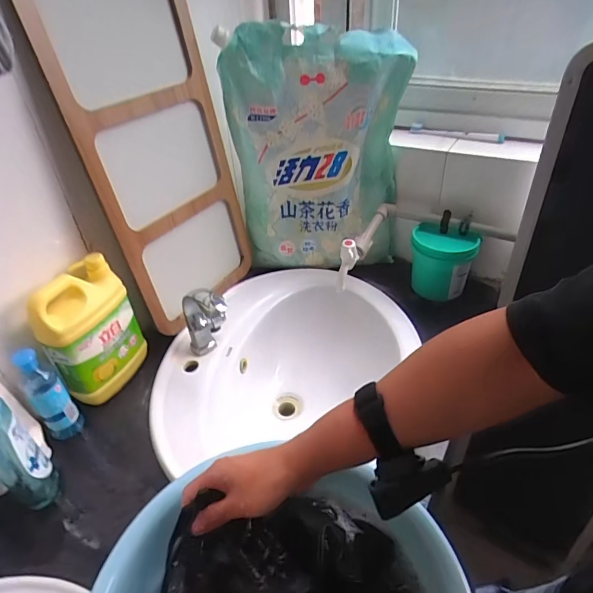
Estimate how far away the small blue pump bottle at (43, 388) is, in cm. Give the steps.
Edges: (20, 349), (72, 436)
Actual size ~ 15.1 cm
Size in the image = sqrt((72 - 20)**2 + (436 - 349)**2) = 101 px
Focal length ~ 430 px
Depth = focal length * actual size / size in the image = 430 * 15.1 / 101 = 64.3 cm
